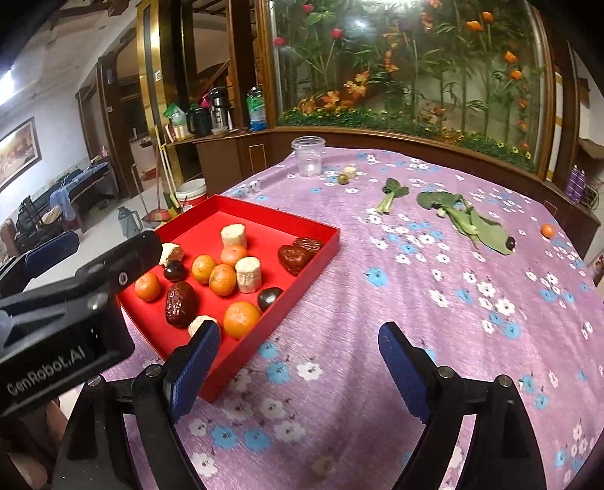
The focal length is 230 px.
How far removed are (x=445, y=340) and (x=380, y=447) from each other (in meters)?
0.120

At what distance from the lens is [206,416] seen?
0.147m

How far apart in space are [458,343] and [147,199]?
3.343 meters

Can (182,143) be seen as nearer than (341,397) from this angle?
No

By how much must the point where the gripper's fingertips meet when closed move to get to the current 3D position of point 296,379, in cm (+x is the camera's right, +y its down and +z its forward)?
(-0.2, 6.3, 4.5)

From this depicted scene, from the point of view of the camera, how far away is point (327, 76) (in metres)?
1.065

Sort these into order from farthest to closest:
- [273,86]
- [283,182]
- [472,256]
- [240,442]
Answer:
1. [273,86]
2. [283,182]
3. [472,256]
4. [240,442]

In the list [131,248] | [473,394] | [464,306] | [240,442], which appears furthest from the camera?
[464,306]

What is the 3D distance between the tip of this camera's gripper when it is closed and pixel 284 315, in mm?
95

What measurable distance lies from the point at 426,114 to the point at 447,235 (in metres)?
1.154

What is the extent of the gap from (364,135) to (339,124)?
6.82 inches

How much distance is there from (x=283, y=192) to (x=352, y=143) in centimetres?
100.2

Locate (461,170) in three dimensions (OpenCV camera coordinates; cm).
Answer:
(92.9, -51.0, 100.5)

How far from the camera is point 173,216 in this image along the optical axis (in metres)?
2.007

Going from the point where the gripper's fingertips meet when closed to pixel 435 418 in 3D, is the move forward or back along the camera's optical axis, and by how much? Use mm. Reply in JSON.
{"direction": "back", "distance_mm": 81}

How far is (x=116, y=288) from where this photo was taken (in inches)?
2.64

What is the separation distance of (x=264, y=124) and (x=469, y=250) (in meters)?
1.490

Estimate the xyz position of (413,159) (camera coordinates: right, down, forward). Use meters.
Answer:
(0.345, -0.303, 0.587)

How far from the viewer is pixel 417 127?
3.434 ft

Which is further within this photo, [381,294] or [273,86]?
[273,86]

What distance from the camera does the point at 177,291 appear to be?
214 millimetres

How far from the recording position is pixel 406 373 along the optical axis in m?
0.076

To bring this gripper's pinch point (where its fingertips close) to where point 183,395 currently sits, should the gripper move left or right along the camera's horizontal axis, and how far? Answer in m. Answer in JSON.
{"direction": "left", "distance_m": 0.041}

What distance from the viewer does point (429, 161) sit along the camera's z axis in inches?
42.25

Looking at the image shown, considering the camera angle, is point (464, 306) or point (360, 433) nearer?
point (360, 433)

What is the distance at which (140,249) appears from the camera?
87 millimetres

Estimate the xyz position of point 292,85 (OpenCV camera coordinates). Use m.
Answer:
(-0.037, -1.138, 1.195)
